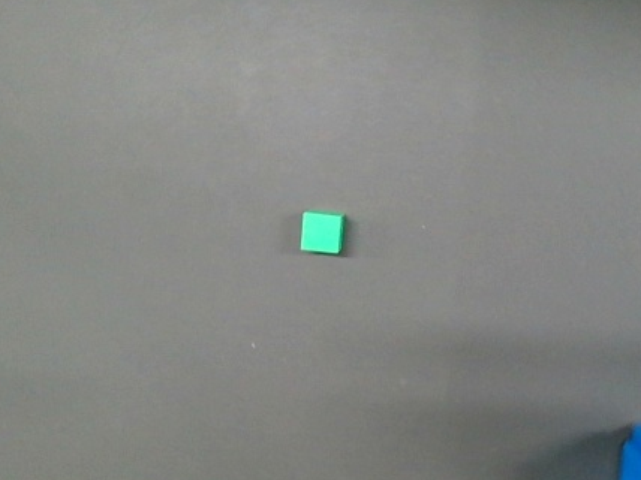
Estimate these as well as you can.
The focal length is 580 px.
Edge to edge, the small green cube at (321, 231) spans 4.0 cm.
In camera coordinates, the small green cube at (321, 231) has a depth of 55.1 cm.
